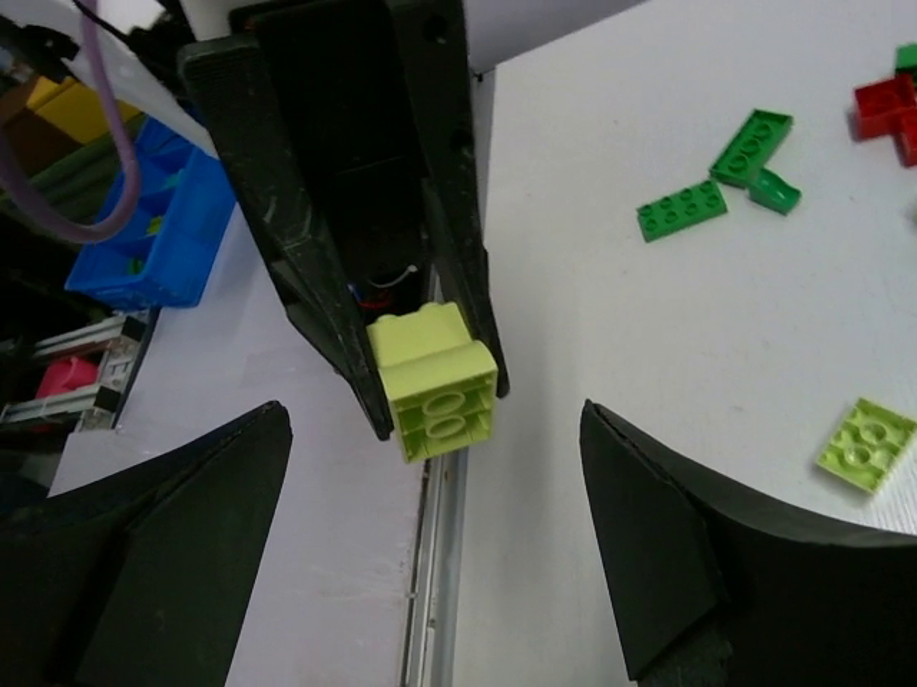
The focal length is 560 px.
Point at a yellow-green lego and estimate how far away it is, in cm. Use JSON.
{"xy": [437, 372], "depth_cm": 16.6}
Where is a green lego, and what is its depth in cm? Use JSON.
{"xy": [867, 444], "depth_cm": 31.2}
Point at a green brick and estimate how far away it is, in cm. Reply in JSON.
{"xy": [698, 203], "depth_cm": 43.9}
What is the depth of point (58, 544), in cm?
6.3
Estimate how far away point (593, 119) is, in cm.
55.0
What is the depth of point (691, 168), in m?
0.47
